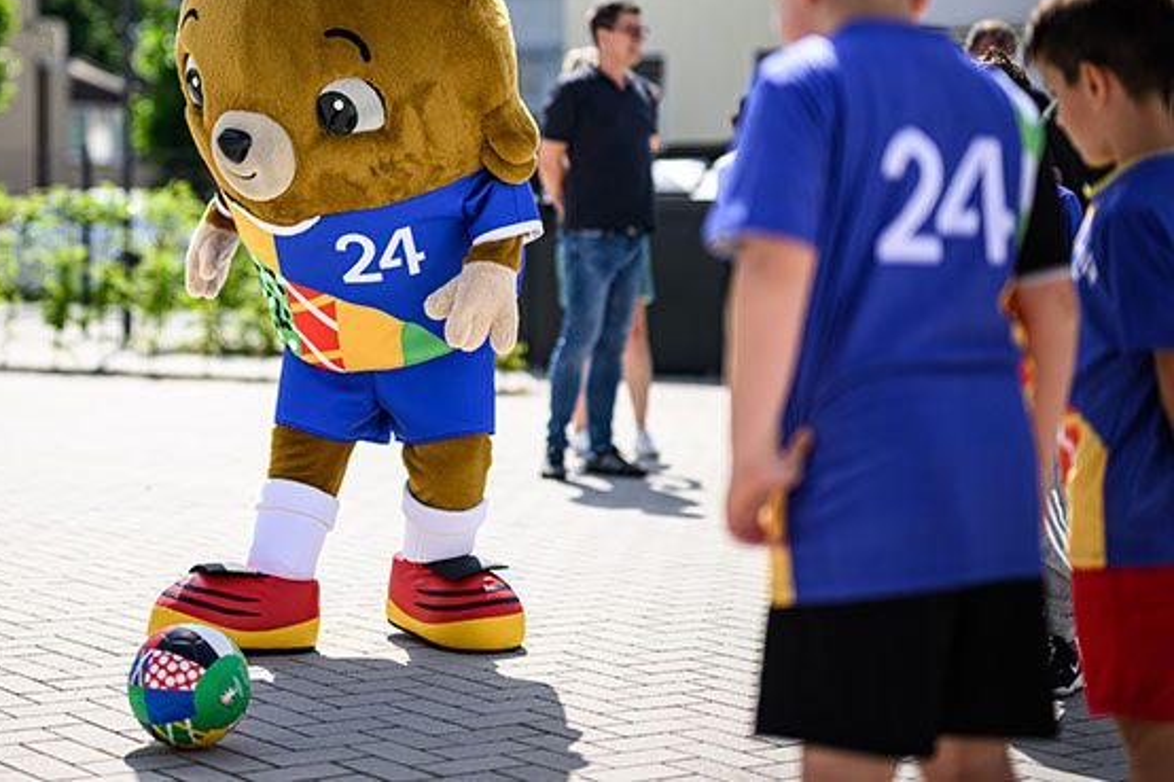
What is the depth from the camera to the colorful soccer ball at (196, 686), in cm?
451.2
